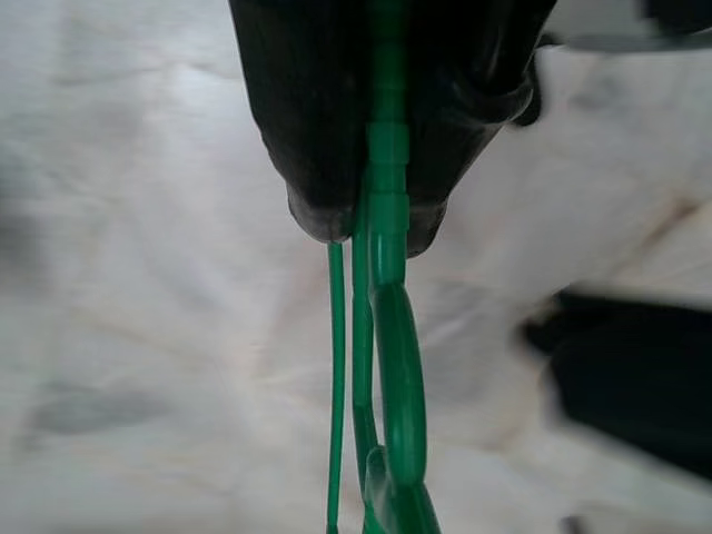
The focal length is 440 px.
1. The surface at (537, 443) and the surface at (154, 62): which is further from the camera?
surface at (537, 443)
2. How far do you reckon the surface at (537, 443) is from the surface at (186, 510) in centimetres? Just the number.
58.0
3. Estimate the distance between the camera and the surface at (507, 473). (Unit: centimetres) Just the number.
71.4
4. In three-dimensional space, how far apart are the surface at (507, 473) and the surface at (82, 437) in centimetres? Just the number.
68.6
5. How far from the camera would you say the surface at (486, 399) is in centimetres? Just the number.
69.2
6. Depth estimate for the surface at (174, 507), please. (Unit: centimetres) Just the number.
71.3
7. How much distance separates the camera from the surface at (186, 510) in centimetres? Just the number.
71.3
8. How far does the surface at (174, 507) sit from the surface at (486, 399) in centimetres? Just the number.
53.3
